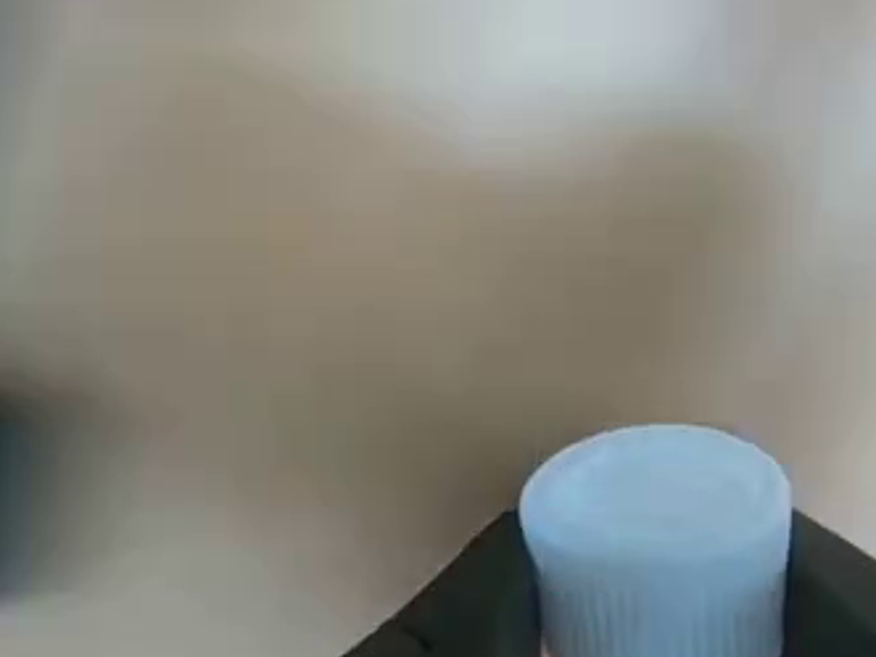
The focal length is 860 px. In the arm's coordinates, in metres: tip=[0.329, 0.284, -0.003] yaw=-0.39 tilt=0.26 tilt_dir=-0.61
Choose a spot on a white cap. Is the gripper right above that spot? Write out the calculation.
White cap: at (658, 550)
Spot straight below the gripper: (650, 539)
Offset right in the image ≈ -0.006 m
Offset up in the image ≈ 0.013 m
Image right, in the arm's axes = (cos(yaw), sin(yaw)) = (cos(-0.39), sin(-0.39)) = (0.925, -0.380)
Image up, in the arm's axes = (-sin(yaw), cos(yaw)) = (0.380, 0.925)
Move = offset right × image right + offset up × image up = -0.006 × (0.925, -0.380) + 0.013 × (0.380, 0.925) = (-0.001, 0.014) m
Target = tip + move = (0.329, 0.284) + (-0.001, 0.014) = (0.328, 0.298) m
Distance to move = √((-0.001)² + 0.014²) = 0.014 m
Lined up (within 0.02 m)? 0.014 < 0.02, so yes
